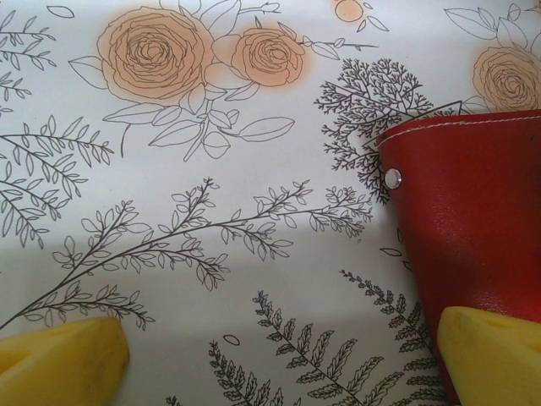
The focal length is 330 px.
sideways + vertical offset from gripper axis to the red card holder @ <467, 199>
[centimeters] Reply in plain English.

The in-plane displacement from the gripper axis to the red card holder @ <467, 199> amounts to 5.7cm right and 2.9cm up.

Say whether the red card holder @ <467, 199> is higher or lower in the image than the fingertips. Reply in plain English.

The red card holder @ <467, 199> is higher in the image.

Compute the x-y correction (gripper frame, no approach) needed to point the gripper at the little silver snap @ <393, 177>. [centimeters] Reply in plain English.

Aligning the claw with the little silver snap @ <393, 177> in the gripper's frame takes 3.7cm right and 3.3cm up.

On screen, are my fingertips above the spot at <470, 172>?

No.

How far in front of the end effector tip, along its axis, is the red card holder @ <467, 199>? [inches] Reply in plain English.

The approach-axis offset between the TCP and the red card holder @ <467, 199> is 0.8in.

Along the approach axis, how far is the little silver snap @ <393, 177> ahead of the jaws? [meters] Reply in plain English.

The fingertips would come level with the little silver snap @ <393, 177> after a forward move of 0.030m.

